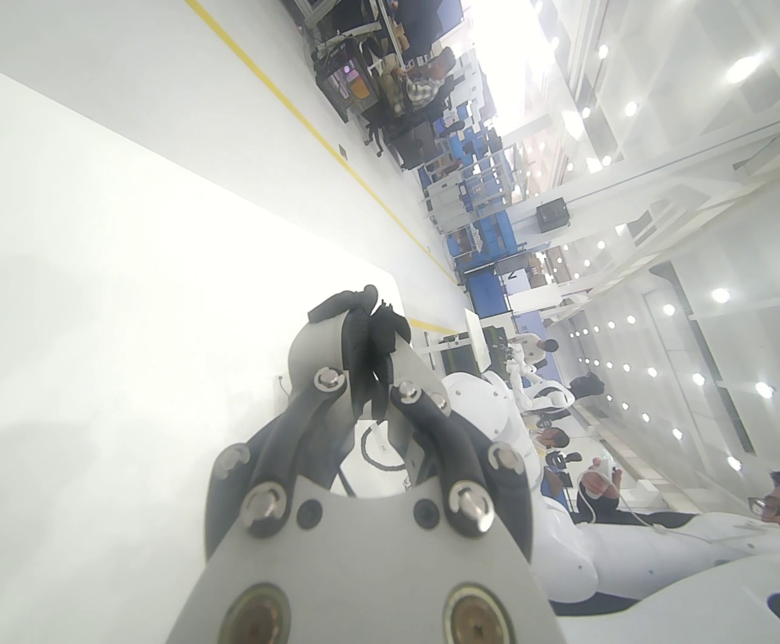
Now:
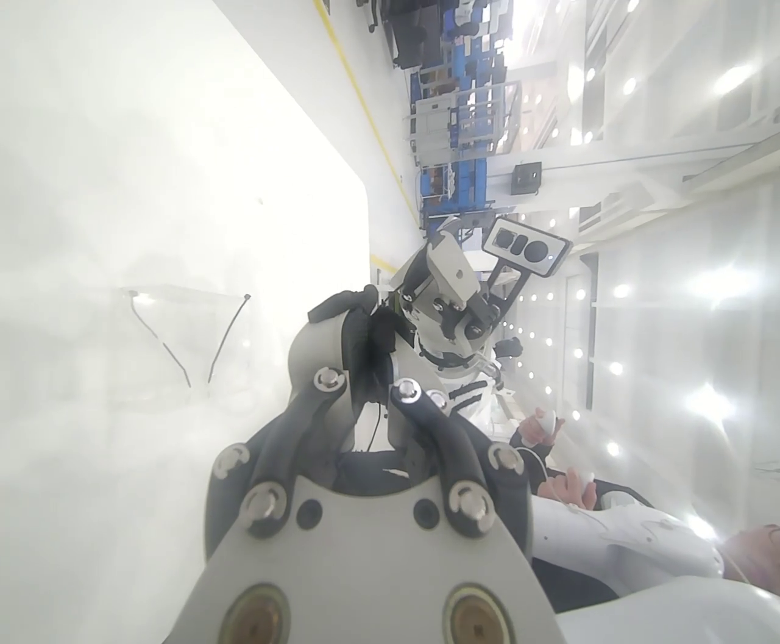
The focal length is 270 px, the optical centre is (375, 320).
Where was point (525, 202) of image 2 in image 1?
[560, 235]
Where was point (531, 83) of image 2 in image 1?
[530, 136]
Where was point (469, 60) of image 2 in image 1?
[465, 142]
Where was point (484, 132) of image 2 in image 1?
[495, 191]
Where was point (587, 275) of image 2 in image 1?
[667, 287]
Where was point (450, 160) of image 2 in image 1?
[471, 221]
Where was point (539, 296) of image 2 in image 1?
[617, 322]
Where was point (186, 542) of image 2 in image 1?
hidden
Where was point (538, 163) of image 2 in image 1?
[560, 199]
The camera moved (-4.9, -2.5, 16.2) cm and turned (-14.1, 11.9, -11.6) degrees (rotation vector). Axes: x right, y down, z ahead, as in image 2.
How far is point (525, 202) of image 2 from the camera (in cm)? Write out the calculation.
Same point in image 1: (560, 235)
Lens distortion: small
Without the rotation = (560, 235) rotated by (14.1, -11.9, 11.6) degrees = (518, 205)
Parallax in x = 518 - 525 = -7 px, too small to triangulate
Depth: about 540.6 cm
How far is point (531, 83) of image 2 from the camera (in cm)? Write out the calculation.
Same point in image 1: (530, 136)
Lens distortion: small
Without the rotation = (530, 136) rotated by (14.1, -11.9, 11.6) degrees = (527, 85)
Parallax in x = 527 - 531 = -4 px, too small to triangulate
Depth: about 498.1 cm
